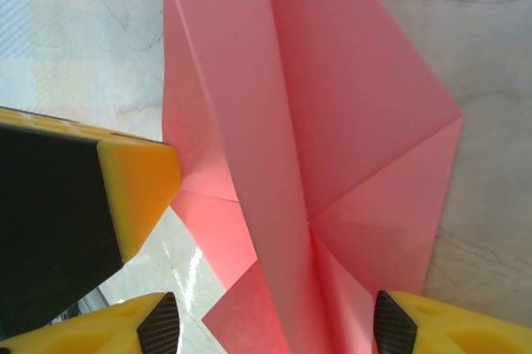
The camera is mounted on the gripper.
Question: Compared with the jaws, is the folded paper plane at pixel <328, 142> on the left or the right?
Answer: right

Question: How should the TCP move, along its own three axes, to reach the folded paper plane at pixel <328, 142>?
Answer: right: 15 millimetres, up: 37 millimetres and forward: 29 millimetres

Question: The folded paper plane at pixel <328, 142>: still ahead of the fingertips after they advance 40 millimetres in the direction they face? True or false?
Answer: false

